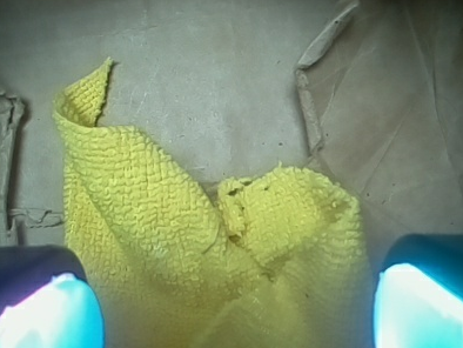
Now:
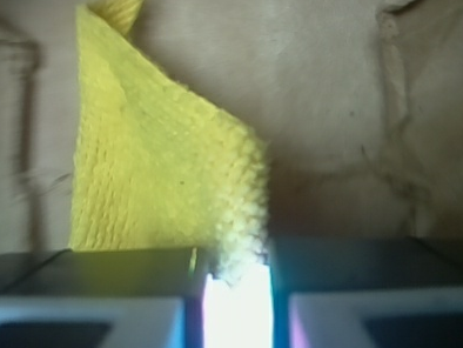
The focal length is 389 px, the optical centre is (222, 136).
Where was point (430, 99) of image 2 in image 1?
[331, 129]
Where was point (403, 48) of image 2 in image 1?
[309, 96]
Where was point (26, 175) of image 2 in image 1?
[13, 213]
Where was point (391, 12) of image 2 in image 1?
[303, 69]
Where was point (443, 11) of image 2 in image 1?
[332, 71]
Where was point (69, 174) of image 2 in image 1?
[56, 207]
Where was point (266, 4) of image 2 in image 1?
[214, 69]
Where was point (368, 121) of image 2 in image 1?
[292, 148]
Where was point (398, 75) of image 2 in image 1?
[309, 115]
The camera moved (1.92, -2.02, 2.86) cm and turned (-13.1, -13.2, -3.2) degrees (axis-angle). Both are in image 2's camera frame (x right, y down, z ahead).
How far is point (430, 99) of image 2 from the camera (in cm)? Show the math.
Match in image 1: (331, 129)
Lens distortion: too large to triangulate
Estimated depth ≈ 9.2 cm
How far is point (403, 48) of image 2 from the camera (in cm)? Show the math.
Match in image 1: (309, 96)
Lens distortion: small
Corrected for the turn = (309, 96) rotated by (13.1, 13.2, 3.2) degrees = (423, 3)
Shift in y = 3 - 48 = -45 px
Pixels from centre = 3 - 136 = -133 px
Depth = (focal length × move down - pixels from centre × move ahead) / shift = (389 × (-2.02) - (-133) × 2.86) / (-45) = (-785.78 - (-380.38)) / (-45) = -405.4 / (-45) = 9.0 cm
